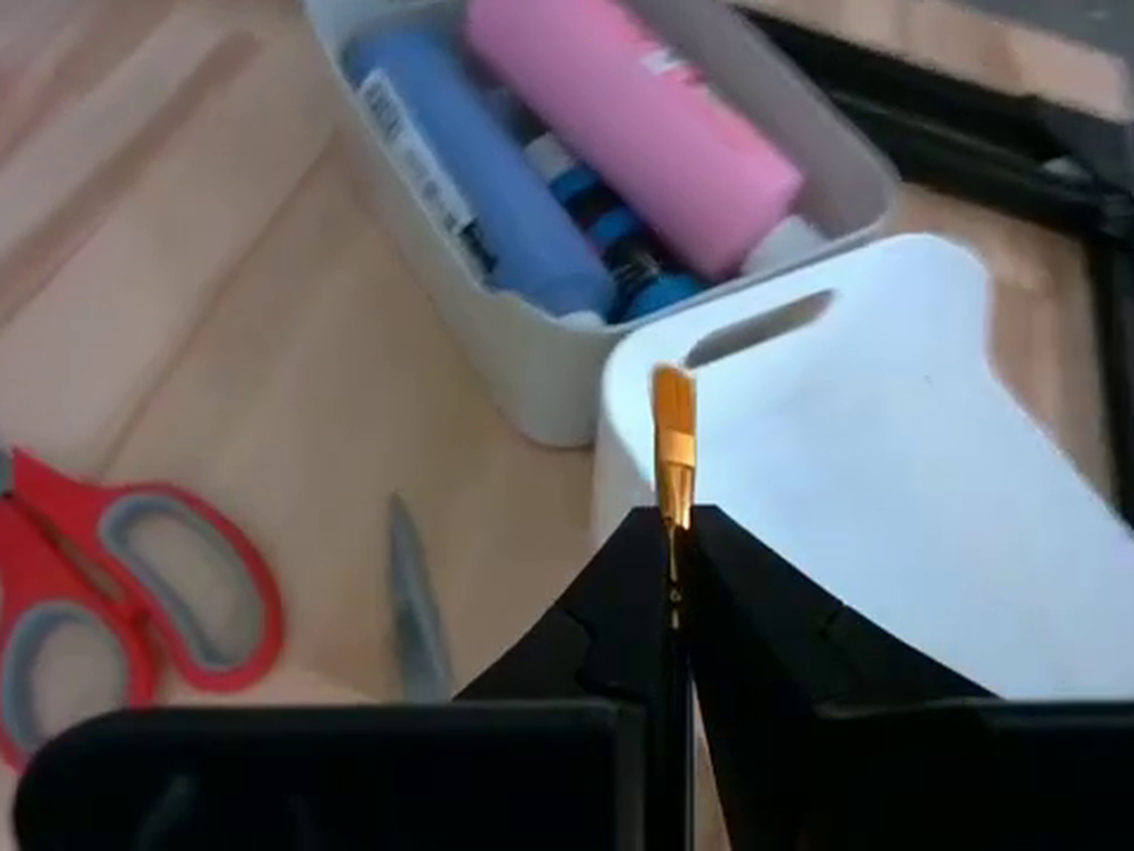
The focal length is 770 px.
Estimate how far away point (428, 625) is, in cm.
23.0
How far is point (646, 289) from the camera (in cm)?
26.9
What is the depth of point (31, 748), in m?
0.195
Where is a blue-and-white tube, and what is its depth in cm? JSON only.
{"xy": [457, 166], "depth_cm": 26.1}
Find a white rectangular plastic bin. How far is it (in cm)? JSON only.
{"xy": [535, 365], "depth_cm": 22.1}
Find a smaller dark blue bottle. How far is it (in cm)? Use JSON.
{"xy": [615, 237], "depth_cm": 27.7}
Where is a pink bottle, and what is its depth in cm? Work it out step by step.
Pixel: (627, 131)
Opposite edges: (582, 157), (678, 60)
Apparent span = sqrt((678 - 582)^2 + (157 - 60)^2) = 136 px
True span: about 4.7 cm
Depth = focal length * true span / apparent span = 770 * 4.7 / 136 = 26.6 cm
